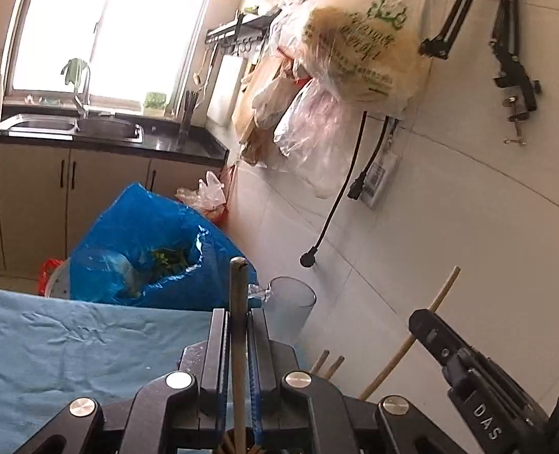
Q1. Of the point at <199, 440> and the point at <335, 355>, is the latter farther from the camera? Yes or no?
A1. yes

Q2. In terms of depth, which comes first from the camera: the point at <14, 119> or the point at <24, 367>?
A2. the point at <24, 367>

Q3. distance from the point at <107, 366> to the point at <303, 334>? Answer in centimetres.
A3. 50.1 cm

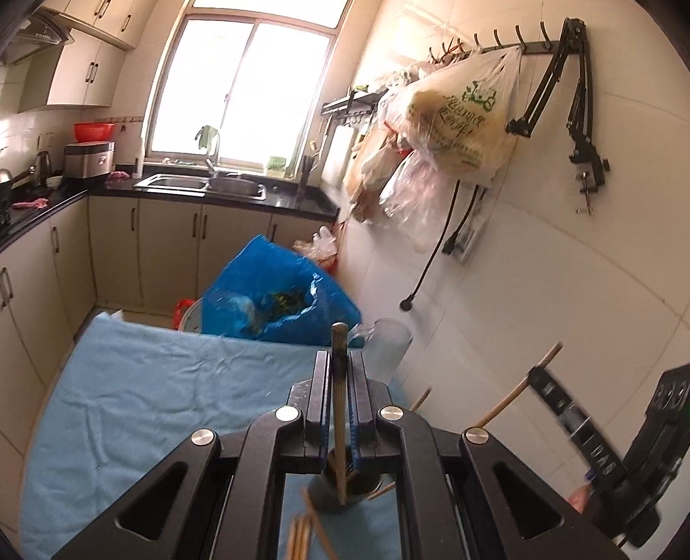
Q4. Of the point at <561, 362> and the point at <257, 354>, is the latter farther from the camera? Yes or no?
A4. yes

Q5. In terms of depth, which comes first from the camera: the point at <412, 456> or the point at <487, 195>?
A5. the point at <412, 456>

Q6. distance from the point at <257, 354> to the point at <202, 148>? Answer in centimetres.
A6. 143.3 cm

